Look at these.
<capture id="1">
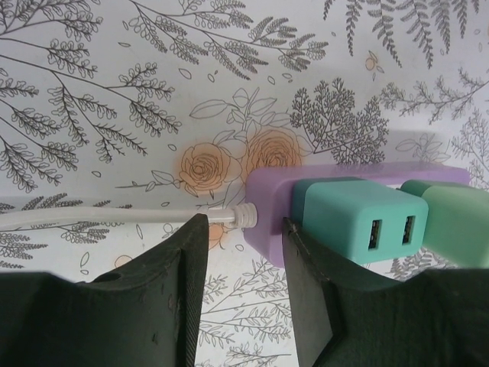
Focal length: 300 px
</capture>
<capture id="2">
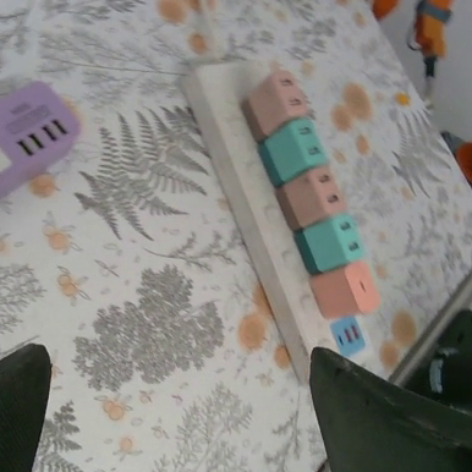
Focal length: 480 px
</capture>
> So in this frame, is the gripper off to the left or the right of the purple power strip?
right
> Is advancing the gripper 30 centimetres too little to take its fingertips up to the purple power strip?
No
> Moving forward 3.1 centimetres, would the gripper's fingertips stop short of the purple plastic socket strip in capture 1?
No
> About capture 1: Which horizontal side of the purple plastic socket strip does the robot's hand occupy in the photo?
left
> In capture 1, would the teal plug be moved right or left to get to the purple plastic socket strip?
left
